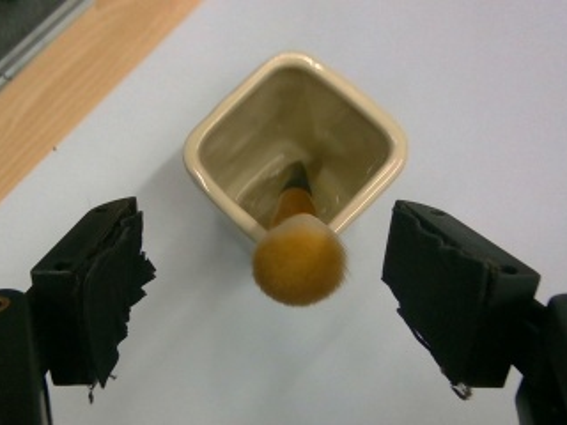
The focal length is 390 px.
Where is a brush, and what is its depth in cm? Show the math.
Position in the image: (296, 254)
Opposite edges: (256, 256), (323, 224)
Size in the image = sqrt((323 - 256)^2 + (256 - 224)^2) = 74 px
Actual size: about 2.3 cm
Depth = focal length * actual size / size in the image = 390 * 2.3 / 74 = 12.1 cm
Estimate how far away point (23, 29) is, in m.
1.16
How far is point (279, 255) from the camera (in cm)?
11.6
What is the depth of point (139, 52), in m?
0.34
